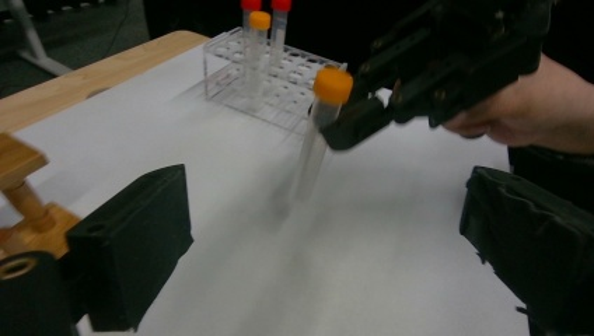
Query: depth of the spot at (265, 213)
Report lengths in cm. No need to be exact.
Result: approx. 28 centimetres
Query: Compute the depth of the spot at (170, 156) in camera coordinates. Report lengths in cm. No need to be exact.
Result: approx. 32 centimetres
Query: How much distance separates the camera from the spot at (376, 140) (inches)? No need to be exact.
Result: approx. 15 inches
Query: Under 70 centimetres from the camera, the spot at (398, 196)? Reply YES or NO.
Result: YES
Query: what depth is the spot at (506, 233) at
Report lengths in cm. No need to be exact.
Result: approx. 7 centimetres
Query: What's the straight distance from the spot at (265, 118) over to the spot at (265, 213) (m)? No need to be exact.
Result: approx. 0.15 metres
